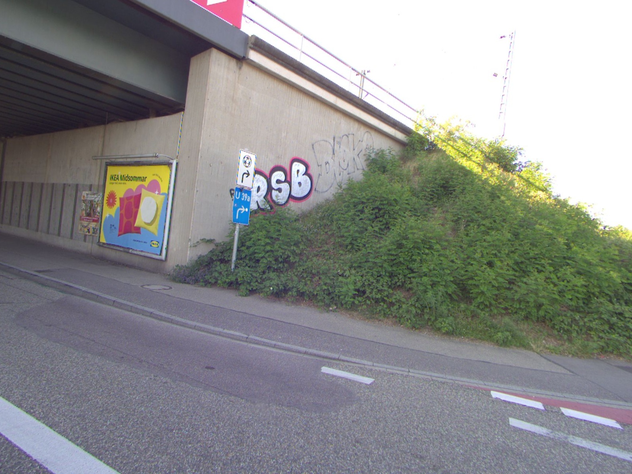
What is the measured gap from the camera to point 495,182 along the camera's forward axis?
1279 cm

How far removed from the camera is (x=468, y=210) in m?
10.8

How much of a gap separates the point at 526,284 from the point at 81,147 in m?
15.1

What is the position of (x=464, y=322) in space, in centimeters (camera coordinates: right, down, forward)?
(297, 167, 797)

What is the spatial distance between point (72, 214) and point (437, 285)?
43.1 ft

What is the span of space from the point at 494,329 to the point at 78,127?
17.2 m

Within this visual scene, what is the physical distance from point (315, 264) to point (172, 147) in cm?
545

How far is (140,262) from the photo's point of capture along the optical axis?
37.8ft

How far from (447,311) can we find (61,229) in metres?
14.3

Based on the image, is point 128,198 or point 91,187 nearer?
point 128,198

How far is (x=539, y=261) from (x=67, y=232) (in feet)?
50.6

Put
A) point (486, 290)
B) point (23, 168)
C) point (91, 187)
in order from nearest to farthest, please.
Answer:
point (486, 290) < point (91, 187) < point (23, 168)

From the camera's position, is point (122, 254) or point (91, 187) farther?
point (91, 187)

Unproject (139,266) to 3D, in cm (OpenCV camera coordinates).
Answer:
(-536, 87, 1154)

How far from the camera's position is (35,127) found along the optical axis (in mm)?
17213

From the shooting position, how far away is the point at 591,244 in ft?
34.8

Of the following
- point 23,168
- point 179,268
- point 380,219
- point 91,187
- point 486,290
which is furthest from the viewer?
point 23,168

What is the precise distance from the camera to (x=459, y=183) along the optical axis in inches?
506

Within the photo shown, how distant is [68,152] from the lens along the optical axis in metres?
14.7

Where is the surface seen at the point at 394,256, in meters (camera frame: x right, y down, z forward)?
(1.86, 0.45, 9.45)

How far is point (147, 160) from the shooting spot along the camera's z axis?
460 inches

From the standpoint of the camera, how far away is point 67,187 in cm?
1467

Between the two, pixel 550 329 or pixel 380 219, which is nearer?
pixel 550 329
